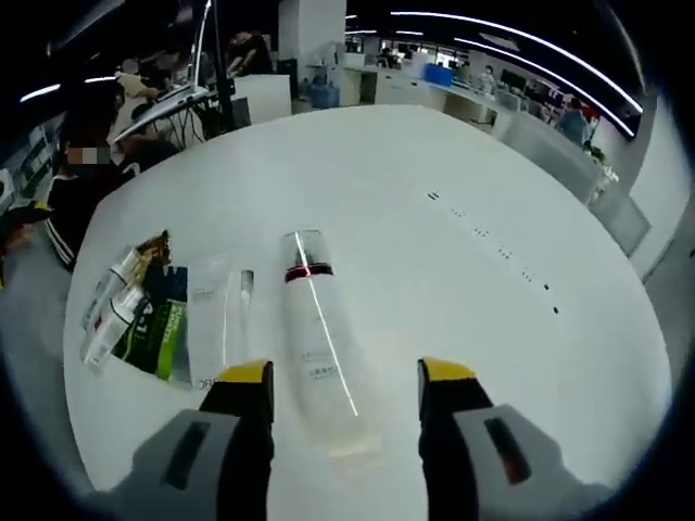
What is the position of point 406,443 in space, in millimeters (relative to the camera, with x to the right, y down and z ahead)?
(43, 128, 116)

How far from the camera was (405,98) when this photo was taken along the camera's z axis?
2.00 metres

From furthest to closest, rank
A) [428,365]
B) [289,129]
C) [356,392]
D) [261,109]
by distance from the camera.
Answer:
1. [261,109]
2. [289,129]
3. [356,392]
4. [428,365]

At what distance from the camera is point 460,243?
239 mm

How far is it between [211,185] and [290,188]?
5.52 inches

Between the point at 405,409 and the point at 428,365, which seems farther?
the point at 405,409

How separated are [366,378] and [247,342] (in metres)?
0.10

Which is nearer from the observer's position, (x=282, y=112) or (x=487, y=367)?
(x=487, y=367)

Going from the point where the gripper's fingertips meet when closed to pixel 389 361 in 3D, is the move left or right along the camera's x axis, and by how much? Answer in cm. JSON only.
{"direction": "right", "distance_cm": 2.2}

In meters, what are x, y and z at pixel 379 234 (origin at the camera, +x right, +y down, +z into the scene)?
(0.036, -0.026, 0.241)

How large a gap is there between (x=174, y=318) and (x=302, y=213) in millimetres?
181

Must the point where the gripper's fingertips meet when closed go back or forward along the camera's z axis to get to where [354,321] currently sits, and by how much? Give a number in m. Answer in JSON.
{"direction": "forward", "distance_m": 0.051}

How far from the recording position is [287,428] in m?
0.12

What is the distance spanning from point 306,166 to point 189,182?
21.2 cm

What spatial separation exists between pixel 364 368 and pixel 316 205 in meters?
0.19

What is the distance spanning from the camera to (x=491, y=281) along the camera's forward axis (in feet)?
0.68

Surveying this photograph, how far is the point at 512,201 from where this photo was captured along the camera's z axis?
314 mm

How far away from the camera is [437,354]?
0.16m

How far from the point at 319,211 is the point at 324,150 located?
0.18 m

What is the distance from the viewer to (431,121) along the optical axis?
58.4 cm

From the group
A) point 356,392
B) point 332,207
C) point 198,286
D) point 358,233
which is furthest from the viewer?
point 332,207

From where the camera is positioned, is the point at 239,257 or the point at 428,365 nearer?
the point at 428,365

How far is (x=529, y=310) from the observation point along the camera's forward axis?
182 mm

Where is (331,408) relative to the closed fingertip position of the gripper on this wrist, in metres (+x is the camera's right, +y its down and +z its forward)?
(-0.019, 0.030, -0.017)

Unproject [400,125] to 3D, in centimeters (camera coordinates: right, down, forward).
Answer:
(14.2, -34.8, 50.6)

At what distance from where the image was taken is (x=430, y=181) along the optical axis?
0.32 metres

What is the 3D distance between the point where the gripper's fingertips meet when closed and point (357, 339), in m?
0.04
